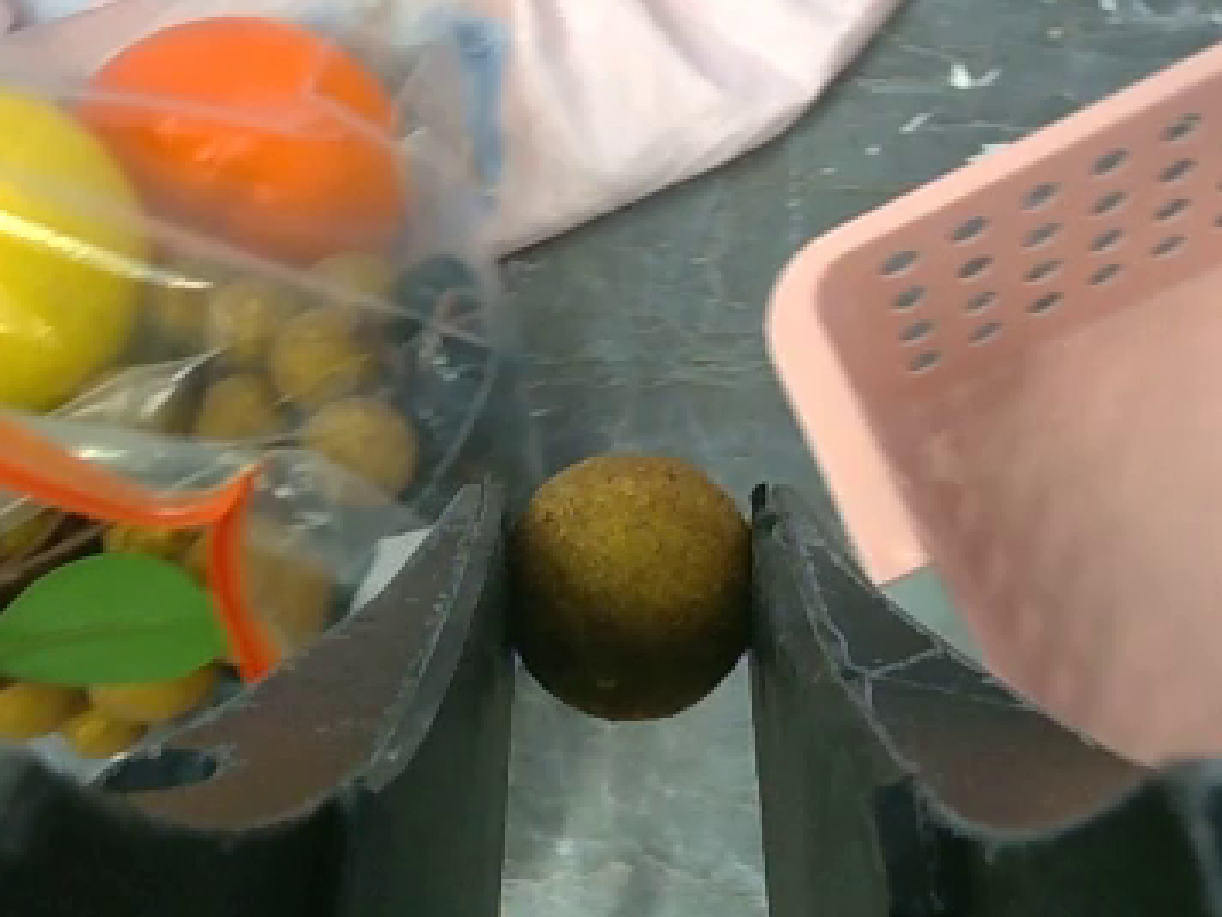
which is wider irl, the orange fruit located at (245, 121) or the green leaf located at (114, 619)?
A. the orange fruit B. the green leaf
Answer: A
Which direction, right or left, would a robot push the orange fruit located at (245, 121) to get it to the pink cloth located at (677, 18)?
A. left B. right
Answer: B
Does the green leaf located at (114, 619) need to move down or up in the image so that it reaches the pink cloth located at (677, 18)?
A. down B. up
Answer: B
Which side is the green leaf located at (114, 619) on compared to the pink cloth located at (677, 18) in the image, right or left?
A. left B. right
Answer: A
Should the green leaf located at (114, 619) go down or up in the frame in order to reach the orange fruit located at (245, 121)?
A. down B. up
Answer: B
The pink cloth located at (677, 18) is the target. Does the green leaf located at (114, 619) need to go farther from the camera or closer to it to reach it? Choose one.
A. closer B. farther
Answer: B
